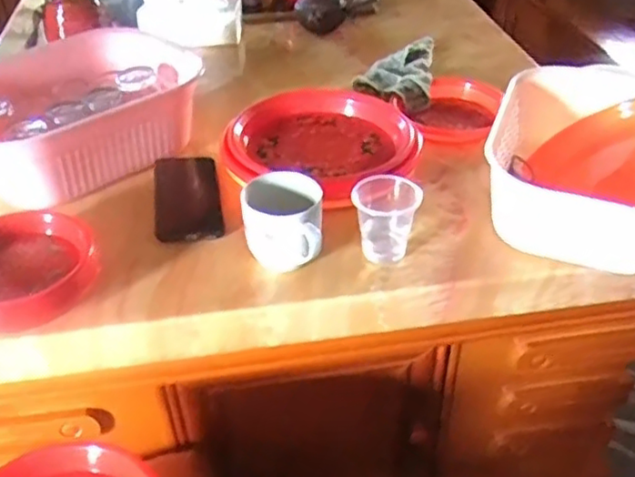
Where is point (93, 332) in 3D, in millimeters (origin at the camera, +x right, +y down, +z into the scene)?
(-210, 88, 629)

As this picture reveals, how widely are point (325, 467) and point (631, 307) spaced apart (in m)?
0.513

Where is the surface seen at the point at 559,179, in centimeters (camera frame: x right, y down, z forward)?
(31.4, -7.6, 87.4)

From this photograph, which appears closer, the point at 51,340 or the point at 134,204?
the point at 51,340

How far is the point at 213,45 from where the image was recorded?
1209mm

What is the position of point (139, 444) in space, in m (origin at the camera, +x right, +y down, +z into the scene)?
(-0.213, 0.247, 0.806)

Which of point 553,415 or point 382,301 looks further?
point 553,415

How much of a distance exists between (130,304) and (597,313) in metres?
0.494

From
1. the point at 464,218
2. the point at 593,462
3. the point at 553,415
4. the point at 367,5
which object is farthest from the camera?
the point at 367,5

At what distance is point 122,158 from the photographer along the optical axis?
0.828m

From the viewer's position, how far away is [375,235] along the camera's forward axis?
682 millimetres

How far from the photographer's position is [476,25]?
122.9cm

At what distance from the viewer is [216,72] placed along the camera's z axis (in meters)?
1.224

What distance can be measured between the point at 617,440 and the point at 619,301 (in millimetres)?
542

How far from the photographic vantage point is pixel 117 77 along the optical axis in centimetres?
89.5

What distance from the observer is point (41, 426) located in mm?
749

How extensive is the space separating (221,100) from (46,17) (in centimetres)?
37.7

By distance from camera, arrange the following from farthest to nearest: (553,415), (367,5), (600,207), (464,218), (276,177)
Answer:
(367,5) → (553,415) → (464,218) → (276,177) → (600,207)

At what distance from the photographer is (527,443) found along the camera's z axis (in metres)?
0.944

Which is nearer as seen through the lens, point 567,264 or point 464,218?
point 567,264

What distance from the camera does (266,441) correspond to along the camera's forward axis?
1018 mm

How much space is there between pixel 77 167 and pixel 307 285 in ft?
1.046

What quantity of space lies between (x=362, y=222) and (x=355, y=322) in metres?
0.102
